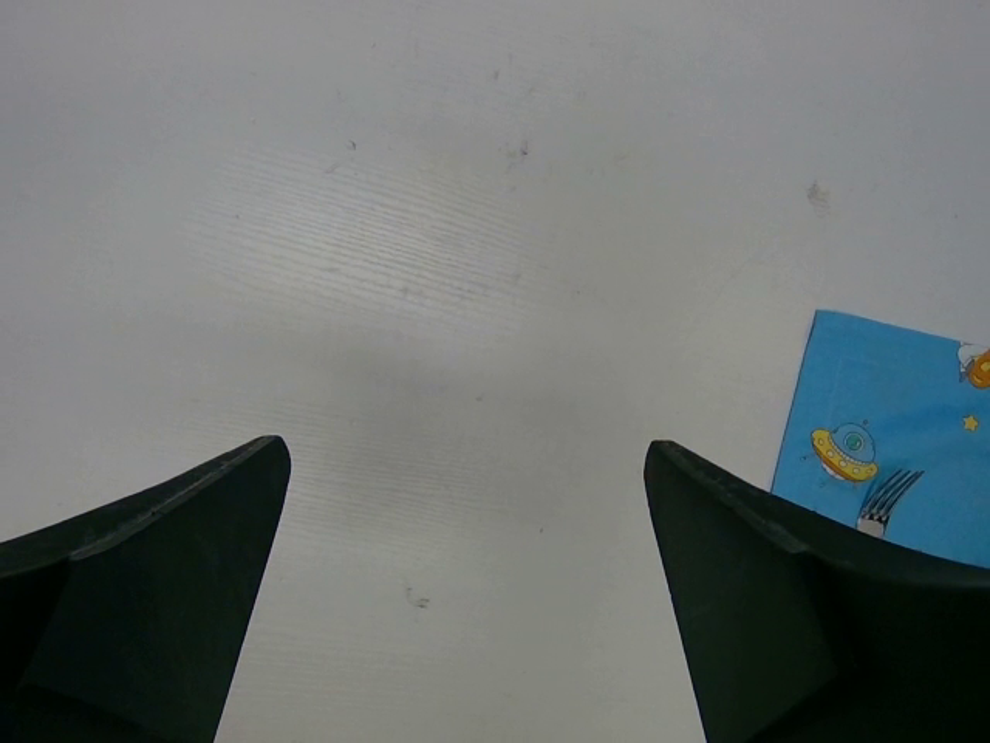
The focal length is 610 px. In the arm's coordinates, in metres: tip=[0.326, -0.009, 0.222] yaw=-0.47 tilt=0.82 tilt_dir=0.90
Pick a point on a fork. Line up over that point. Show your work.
Fork: at (885, 494)
Going straight down, the gripper lands at: (405, 380)
Error right in the picture ≈ 0.330 m
Error up in the picture ≈ -0.082 m
Picture right, in the arm's axes = (cos(yaw), sin(yaw)) = (cos(-0.47), sin(-0.47)) = (0.892, -0.453)
Picture up, in the arm's axes = (-sin(yaw), cos(yaw)) = (0.453, 0.892)
Move = error right × picture right + error up × picture up = 0.330 × (0.892, -0.453) + (-0.082) × (0.453, 0.892) = (0.257, -0.223) m
Goal = tip + move = (0.326, -0.009) + (0.257, -0.223) = (0.583, -0.232) m
Distance to move = √(0.257² + (-0.223)²) = 0.340 m
Lined up before the move (within 0.02 m)? 0.340 ≥ 0.02, so no
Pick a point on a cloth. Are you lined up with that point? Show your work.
Cloth: at (885, 452)
Going straight down, the gripper lands at: (405, 380)
Error right in the picture ≈ 0.327 m
Error up in the picture ≈ -0.052 m
Picture right, in the arm's axes = (cos(yaw), sin(yaw)) = (cos(-0.47), sin(-0.47)) = (0.892, -0.453)
Picture up, in the arm's axes = (-sin(yaw), cos(yaw)) = (0.453, 0.892)
Move = error right × picture right + error up × picture up = 0.327 × (0.892, -0.453) + (-0.052) × (0.453, 0.892) = (0.268, -0.195) m
Goal = tip + move = (0.326, -0.009) + (0.268, -0.195) = (0.594, -0.204) m
Distance to move = √(0.268² + (-0.195)²) = 0.331 m
Lined up (within 0.02 m)? 0.331 ≥ 0.02, so no
